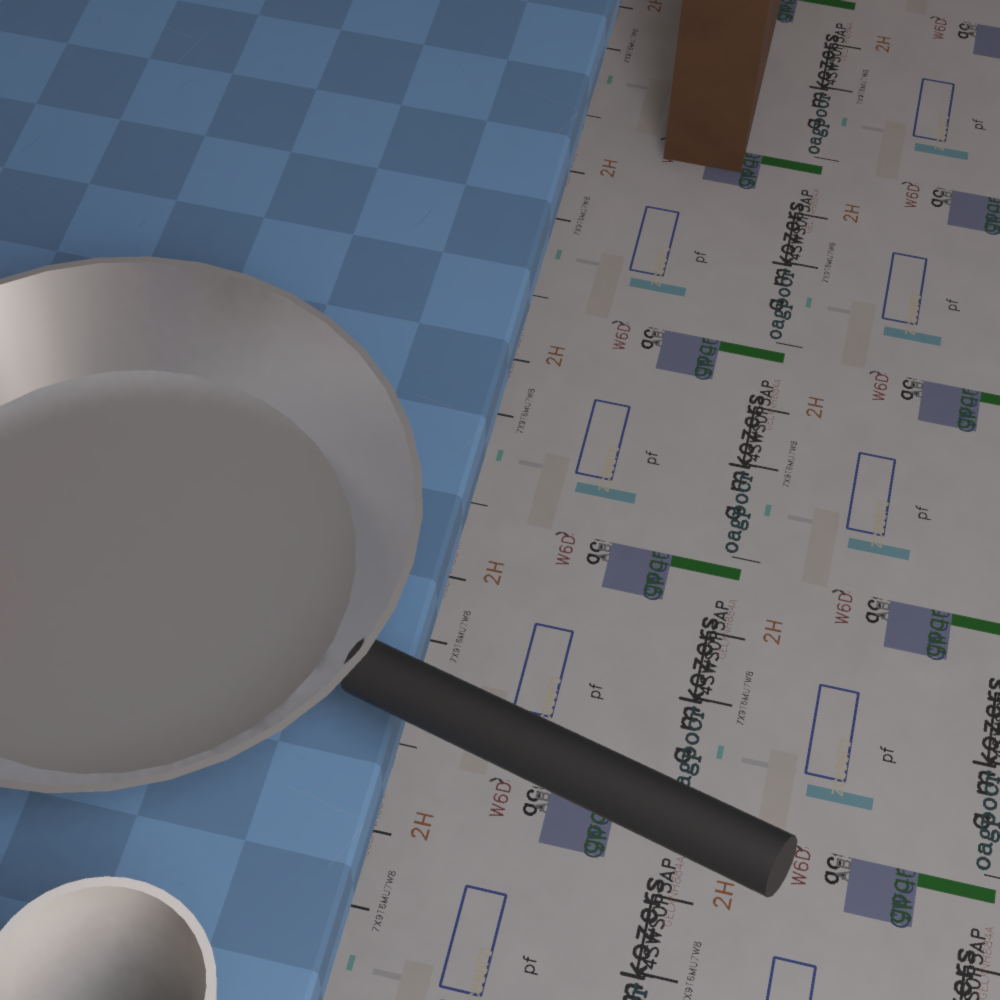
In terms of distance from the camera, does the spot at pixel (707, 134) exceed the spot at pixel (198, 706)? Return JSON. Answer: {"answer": true}
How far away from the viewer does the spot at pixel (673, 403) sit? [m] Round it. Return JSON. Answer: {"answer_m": 1.88}
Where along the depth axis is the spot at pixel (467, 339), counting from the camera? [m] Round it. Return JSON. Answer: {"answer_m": 0.84}
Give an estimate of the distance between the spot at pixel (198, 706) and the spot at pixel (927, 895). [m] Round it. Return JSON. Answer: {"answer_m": 1.01}
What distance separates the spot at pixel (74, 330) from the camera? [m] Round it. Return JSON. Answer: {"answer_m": 0.81}
